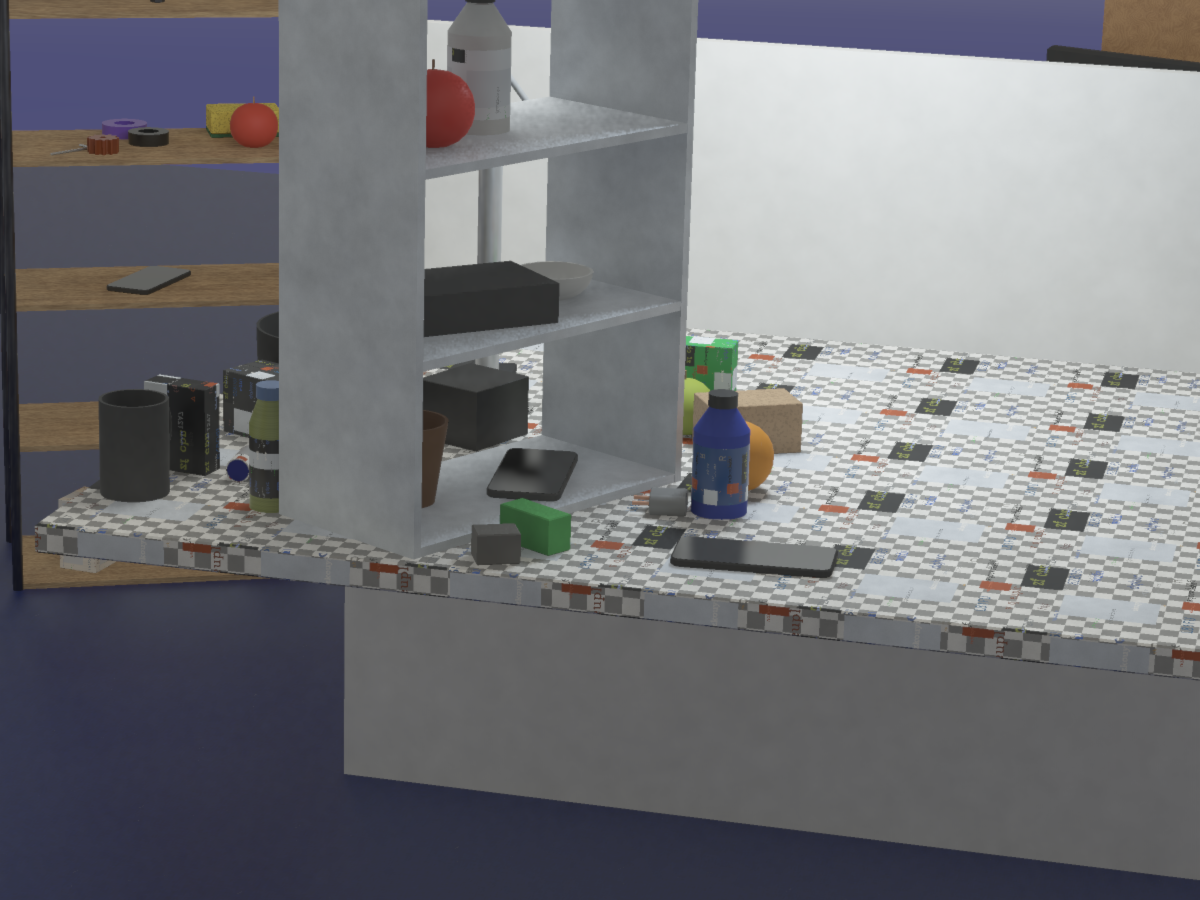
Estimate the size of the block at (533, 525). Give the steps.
Actual span ≈ 7.6 cm
Edges: (500, 515), (570, 538)
Apparent span = √((570 - 500)² + (538 - 515)²) = 74 px
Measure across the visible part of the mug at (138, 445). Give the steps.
Actual span ≈ 7.0 cm
Edges: (99, 445), (169, 445)
Apparent span = 169 - 99 = 70 px
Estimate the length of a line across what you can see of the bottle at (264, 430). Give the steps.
Actual span ≈ 13.3 cm
Edges: (264, 381), (264, 512)
Apparent span = 512 - 381 = 131 px
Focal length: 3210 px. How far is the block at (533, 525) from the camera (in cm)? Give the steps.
Depth = focal length · actual span / apparent span = 3210 · 7.6 / 74 = 329.7 cm
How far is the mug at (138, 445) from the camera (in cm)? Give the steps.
Depth = focal length · actual span / apparent span = 3210 · 7.0 / 70 = 321.0 cm
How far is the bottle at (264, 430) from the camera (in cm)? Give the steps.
Depth = focal length · actual span / apparent span = 3210 · 13.3 / 131 = 325.9 cm
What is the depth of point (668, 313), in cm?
330.5
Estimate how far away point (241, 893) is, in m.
3.888
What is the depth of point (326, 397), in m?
3.121
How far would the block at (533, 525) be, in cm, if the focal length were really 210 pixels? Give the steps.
Depth = focal length · actual span / apparent span = 210 · 7.6 / 74 = 21.6 cm
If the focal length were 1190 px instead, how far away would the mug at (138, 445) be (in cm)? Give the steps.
Depth = focal length · actual span / apparent span = 1190 · 7.0 / 70 = 119.0 cm
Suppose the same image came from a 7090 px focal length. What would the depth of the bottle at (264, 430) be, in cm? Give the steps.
Depth = focal length · actual span / apparent span = 7090 · 13.3 / 131 = 719.8 cm
